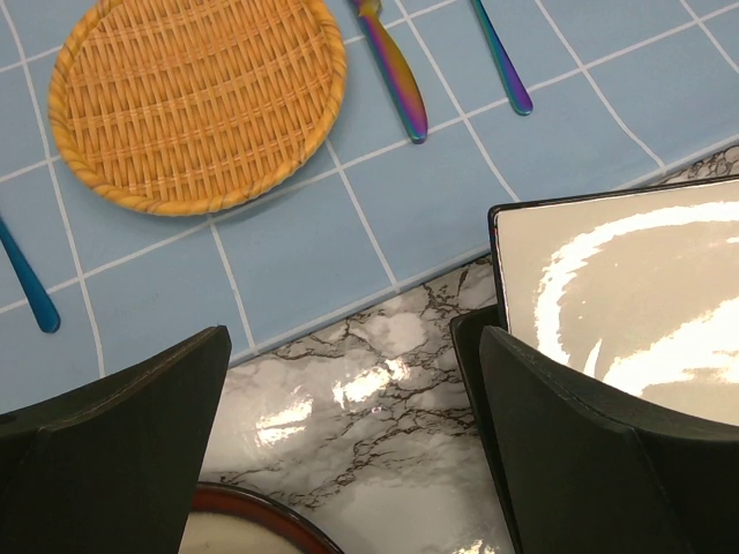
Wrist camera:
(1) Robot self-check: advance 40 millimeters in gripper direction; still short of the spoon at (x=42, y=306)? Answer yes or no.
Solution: Yes.
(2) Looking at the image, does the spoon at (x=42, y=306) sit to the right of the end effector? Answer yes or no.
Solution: No.
